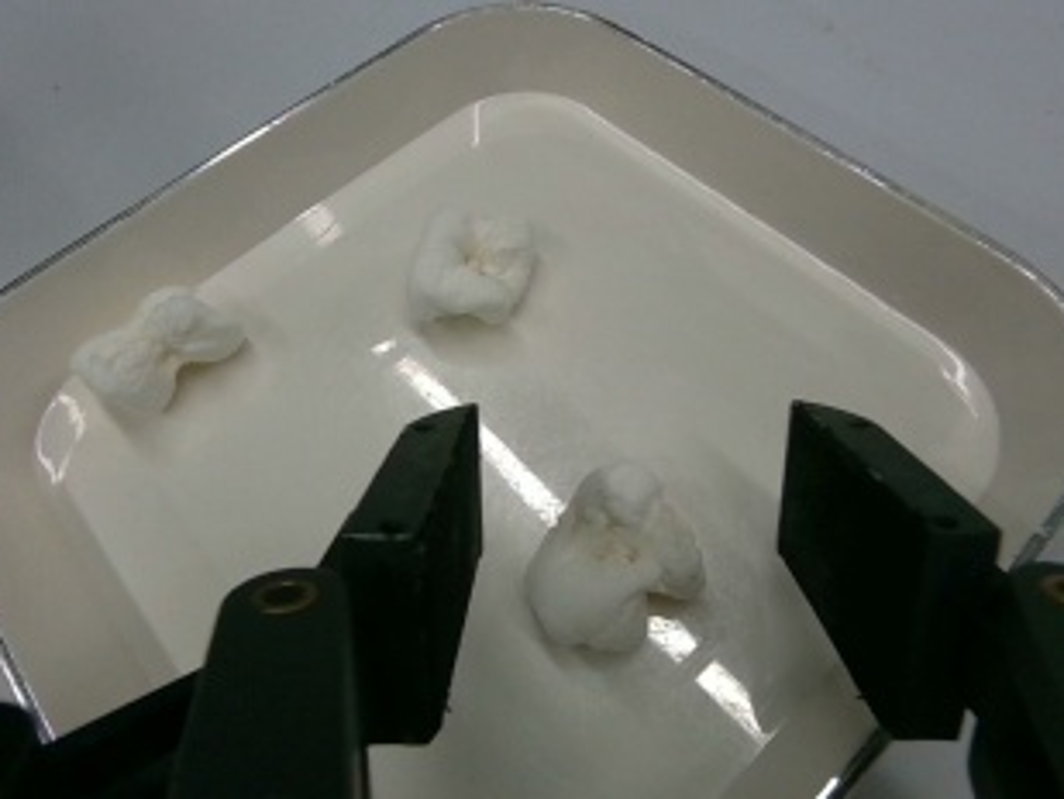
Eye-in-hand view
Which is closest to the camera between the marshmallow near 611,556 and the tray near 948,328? marshmallow
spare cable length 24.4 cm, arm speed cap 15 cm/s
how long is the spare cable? 24.4 cm
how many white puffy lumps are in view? There are three white puffy lumps.
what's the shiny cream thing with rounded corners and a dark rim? a shallow tray
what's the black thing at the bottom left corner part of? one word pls Gripper
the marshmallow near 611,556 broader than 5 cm no
